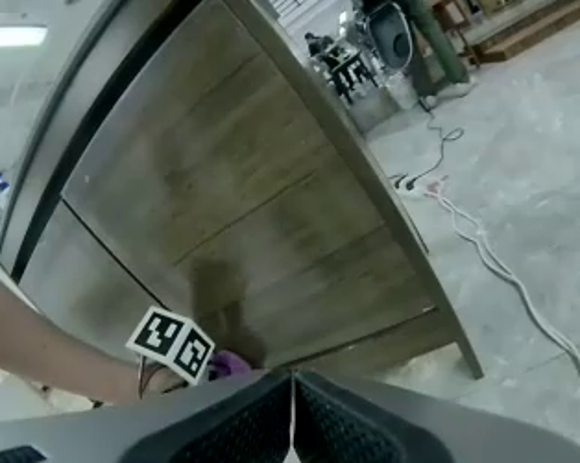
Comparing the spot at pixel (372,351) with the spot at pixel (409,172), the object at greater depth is the spot at pixel (409,172).
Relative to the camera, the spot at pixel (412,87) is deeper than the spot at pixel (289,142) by 194.8 centimetres.
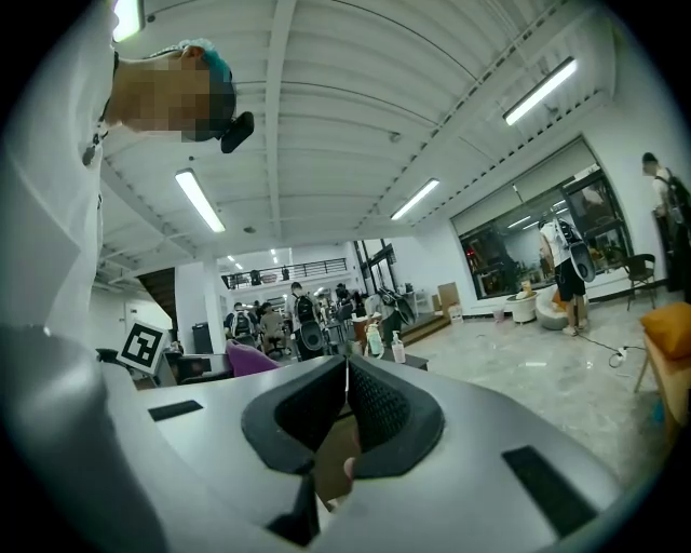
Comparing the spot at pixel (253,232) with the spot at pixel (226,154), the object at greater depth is the spot at pixel (253,232).
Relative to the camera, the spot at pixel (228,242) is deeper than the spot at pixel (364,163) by 93.7 centimetres.
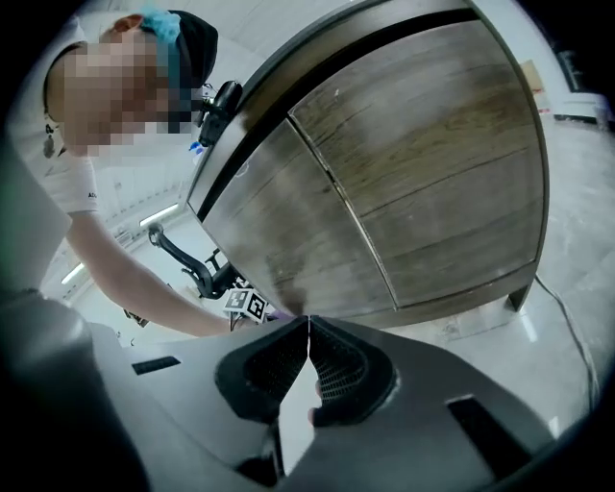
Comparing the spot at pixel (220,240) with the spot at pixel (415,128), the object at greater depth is the spot at pixel (220,240).
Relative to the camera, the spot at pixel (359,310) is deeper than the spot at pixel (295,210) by 8.8 centimetres.
